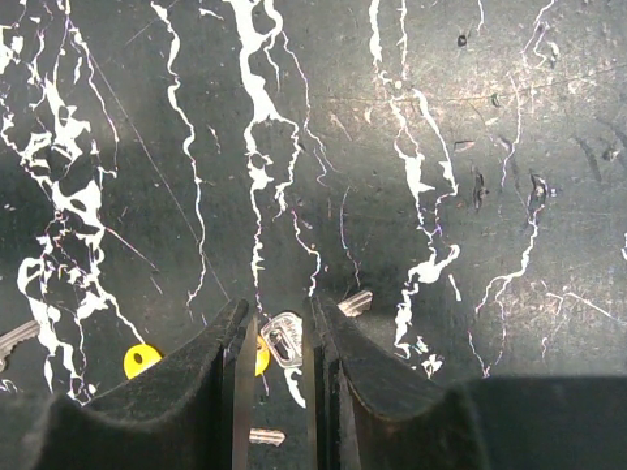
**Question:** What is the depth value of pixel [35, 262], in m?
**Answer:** 0.253 m.

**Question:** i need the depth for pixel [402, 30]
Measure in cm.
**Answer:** 20.0 cm.

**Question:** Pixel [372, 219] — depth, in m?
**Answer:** 0.212 m.

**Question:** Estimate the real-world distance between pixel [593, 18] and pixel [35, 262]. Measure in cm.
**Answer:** 26.6 cm.

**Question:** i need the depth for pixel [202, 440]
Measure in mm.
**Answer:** 70 mm.

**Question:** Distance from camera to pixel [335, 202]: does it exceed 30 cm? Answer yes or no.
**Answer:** No.

